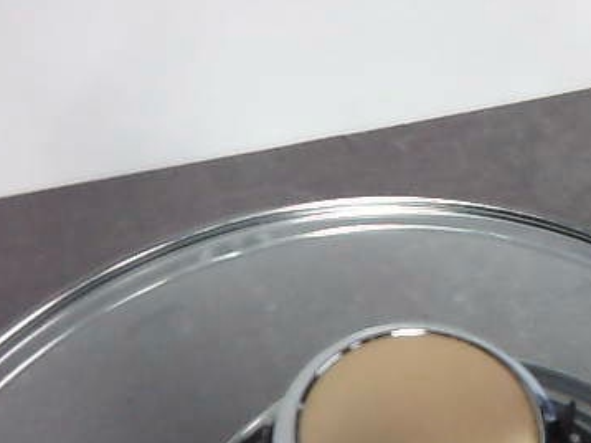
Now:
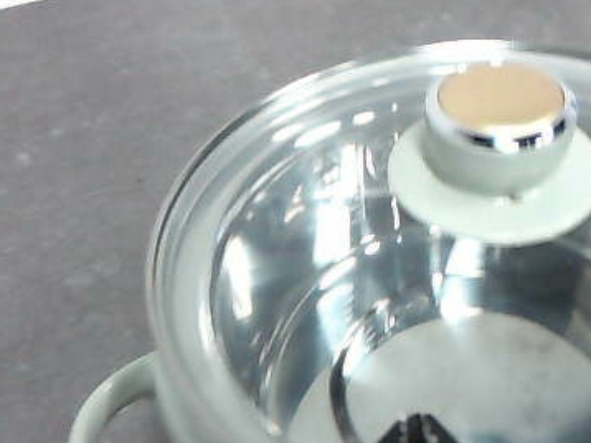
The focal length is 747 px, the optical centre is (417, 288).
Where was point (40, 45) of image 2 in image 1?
[41, 239]
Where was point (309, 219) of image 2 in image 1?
out of view
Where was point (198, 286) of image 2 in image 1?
out of view
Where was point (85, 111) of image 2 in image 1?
hidden
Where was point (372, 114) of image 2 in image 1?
hidden
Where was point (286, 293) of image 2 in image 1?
out of view
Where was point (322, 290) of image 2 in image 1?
out of view
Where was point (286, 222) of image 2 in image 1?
out of view
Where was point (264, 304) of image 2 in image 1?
out of view
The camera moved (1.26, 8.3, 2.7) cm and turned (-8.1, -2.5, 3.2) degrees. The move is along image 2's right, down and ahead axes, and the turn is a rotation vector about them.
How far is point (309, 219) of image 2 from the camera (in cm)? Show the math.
Same point in image 1: out of view, so can't triangulate
Estimated depth ≈ 32.9 cm
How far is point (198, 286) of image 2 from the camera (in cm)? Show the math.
Same point in image 1: out of view, so can't triangulate
Estimated depth ≈ 26.5 cm
